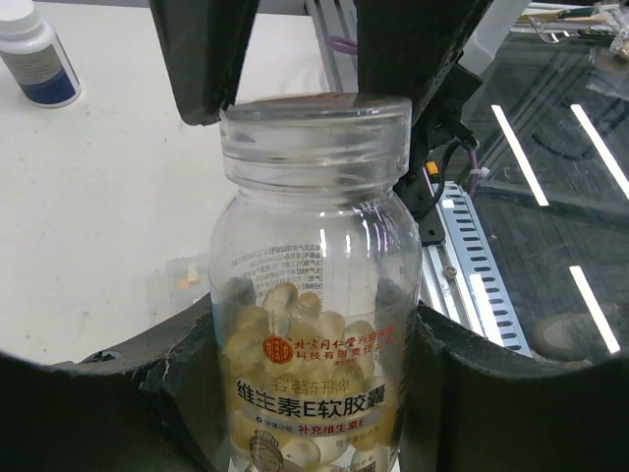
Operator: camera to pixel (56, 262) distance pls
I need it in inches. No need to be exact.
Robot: roughly 12 inches
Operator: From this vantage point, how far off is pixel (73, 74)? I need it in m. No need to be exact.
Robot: roughly 0.38 metres
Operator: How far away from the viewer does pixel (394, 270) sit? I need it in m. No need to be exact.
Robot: roughly 0.08 metres
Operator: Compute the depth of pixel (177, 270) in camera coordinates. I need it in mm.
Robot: roughly 319 millimetres
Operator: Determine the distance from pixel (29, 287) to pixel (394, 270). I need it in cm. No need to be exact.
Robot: roughly 32 centimetres
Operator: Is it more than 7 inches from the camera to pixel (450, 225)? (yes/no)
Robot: yes
